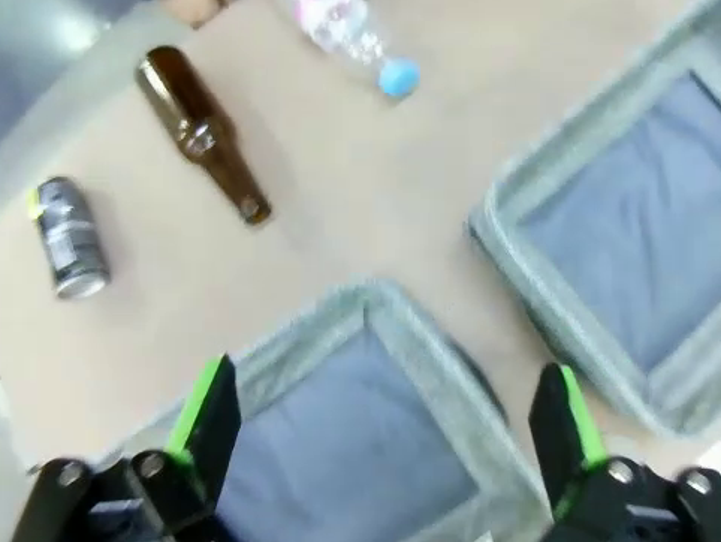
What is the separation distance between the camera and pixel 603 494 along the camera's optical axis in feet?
0.289

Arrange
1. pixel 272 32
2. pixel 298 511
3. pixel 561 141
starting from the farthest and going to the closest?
pixel 272 32 > pixel 298 511 > pixel 561 141

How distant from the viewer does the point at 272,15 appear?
476 millimetres

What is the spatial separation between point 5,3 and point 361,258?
6.849 feet

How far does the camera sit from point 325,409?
42.1cm

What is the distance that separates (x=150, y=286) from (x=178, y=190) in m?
0.091

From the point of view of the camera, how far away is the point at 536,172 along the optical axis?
1.196ft

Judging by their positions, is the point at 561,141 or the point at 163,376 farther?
the point at 163,376

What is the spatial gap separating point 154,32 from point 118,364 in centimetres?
130.9

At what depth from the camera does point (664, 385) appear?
36.2 cm

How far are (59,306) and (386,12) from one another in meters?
0.426

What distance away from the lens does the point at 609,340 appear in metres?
0.377

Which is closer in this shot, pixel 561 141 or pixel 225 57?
pixel 561 141

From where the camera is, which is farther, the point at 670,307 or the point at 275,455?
the point at 275,455

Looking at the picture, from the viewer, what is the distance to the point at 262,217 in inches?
16.82

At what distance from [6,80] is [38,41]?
0.592ft

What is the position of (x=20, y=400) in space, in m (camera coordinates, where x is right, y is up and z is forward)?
(-0.360, -0.142, 0.488)

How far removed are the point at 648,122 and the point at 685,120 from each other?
0.118 feet

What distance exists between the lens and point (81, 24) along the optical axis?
1.501 meters

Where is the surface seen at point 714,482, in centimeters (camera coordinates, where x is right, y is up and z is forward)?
(7.0, -4.3, 8.6)

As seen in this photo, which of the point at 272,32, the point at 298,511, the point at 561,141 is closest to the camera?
the point at 561,141

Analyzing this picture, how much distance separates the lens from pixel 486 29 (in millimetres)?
435

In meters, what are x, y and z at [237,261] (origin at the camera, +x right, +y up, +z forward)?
(-0.105, 0.008, 0.453)
